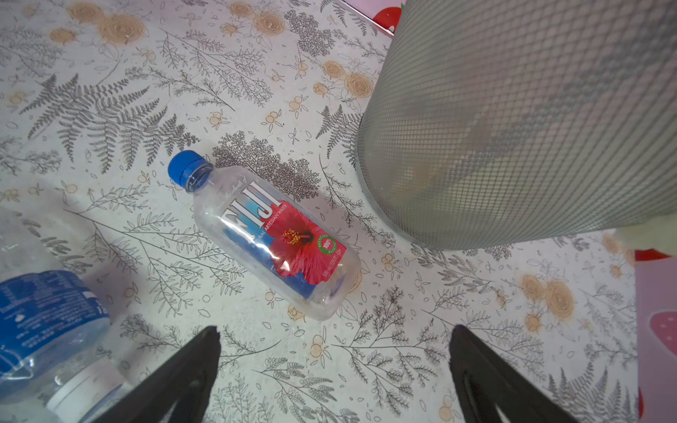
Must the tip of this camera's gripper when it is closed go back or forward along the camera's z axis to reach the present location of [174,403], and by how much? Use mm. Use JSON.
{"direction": "back", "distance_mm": 23}

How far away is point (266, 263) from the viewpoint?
179mm

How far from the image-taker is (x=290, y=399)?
0.207m

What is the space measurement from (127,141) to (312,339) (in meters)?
0.264

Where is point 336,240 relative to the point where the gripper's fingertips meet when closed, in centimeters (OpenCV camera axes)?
(0.1, -2.5, 10.0)

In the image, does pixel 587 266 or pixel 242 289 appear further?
pixel 587 266

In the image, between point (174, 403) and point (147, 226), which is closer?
point (174, 403)

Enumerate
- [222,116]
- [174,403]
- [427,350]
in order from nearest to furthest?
[174,403], [427,350], [222,116]

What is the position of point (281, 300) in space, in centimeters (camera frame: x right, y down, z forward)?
(-5.2, 8.3, 23.0)

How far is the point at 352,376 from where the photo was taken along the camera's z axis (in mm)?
223

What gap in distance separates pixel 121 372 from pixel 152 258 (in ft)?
0.274

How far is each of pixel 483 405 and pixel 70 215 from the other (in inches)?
12.69

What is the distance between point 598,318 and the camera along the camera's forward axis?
0.995 feet

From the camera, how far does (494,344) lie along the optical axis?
0.862 ft

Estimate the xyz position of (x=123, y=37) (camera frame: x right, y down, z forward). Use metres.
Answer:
(-0.248, -0.186, 0.277)

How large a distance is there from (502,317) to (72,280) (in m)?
0.407

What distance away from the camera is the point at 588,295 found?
311 mm

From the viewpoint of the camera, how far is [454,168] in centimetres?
16.2

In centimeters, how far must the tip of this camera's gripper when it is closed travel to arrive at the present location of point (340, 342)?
15.2

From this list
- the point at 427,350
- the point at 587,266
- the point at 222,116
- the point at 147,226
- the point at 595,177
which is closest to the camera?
the point at 595,177

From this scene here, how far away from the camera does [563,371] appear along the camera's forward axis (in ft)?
0.889

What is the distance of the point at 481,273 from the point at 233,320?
0.279 meters

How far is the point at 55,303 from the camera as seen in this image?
0.504 ft

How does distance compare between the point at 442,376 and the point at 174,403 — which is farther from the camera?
the point at 442,376

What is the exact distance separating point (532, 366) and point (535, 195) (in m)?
0.237

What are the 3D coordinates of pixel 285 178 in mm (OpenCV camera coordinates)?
(-55, -31, 269)

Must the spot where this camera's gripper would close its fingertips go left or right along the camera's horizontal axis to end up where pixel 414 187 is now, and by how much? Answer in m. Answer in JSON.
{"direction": "right", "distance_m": 0.066}
